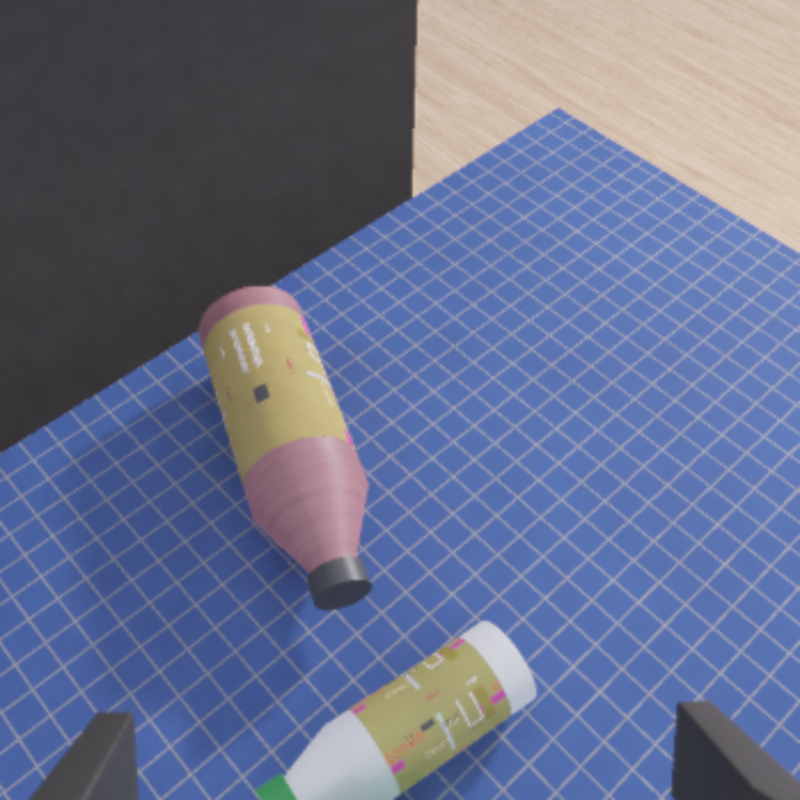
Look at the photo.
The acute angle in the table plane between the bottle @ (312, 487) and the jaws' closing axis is 73°.
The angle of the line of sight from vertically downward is 37°.
